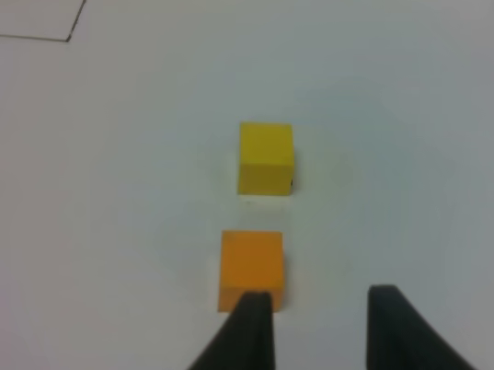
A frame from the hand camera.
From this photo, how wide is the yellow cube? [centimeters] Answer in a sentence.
It's about 3.9 cm across.
